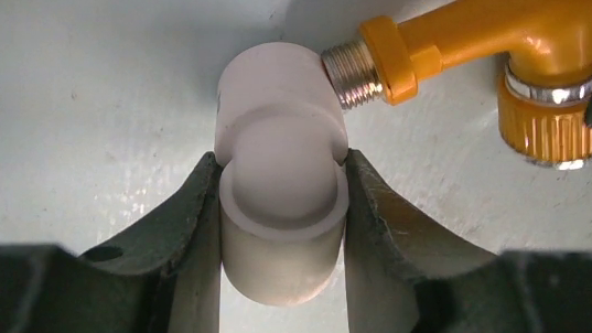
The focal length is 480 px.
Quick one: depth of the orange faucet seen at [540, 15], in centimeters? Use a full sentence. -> From the viewpoint of this photo, the orange faucet seen at [540, 15] is 13.4 cm away.
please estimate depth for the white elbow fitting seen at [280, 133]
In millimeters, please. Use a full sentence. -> The white elbow fitting seen at [280, 133] lies at roughly 117 mm from the camera.
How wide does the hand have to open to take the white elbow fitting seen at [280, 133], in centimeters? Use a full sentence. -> The white elbow fitting seen at [280, 133] is roughly 3.0 cm across.
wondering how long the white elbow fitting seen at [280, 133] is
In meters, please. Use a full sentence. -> The maximum extent of the white elbow fitting seen at [280, 133] is roughly 0.073 m.
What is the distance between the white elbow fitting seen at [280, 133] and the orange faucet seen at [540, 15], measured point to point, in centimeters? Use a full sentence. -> Measured in 3D, the distance from the white elbow fitting seen at [280, 133] to the orange faucet seen at [540, 15] is 8.2 cm.
